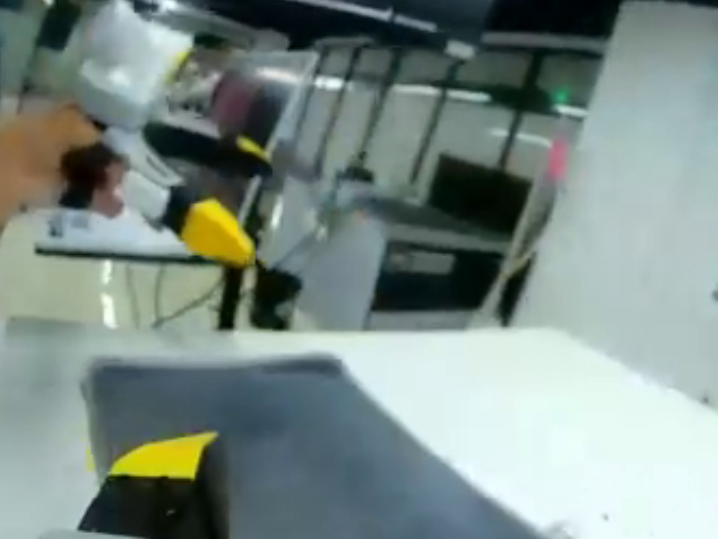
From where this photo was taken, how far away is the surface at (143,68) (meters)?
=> approx. 0.253 m
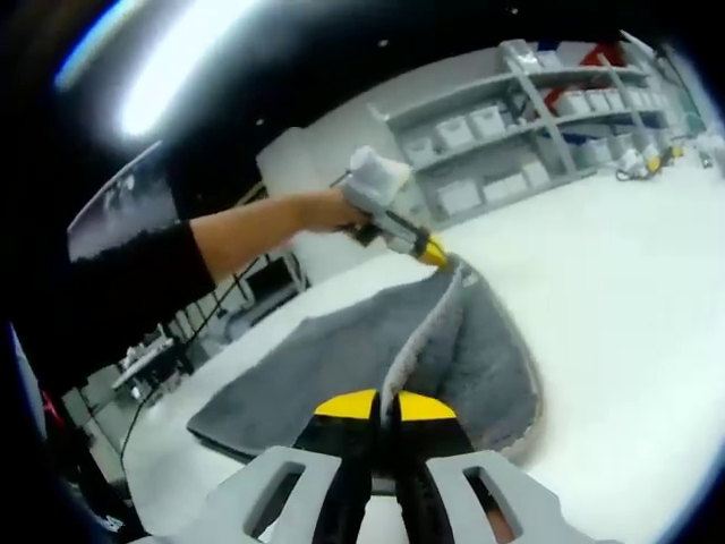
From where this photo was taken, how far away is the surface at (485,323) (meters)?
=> approx. 0.184 m
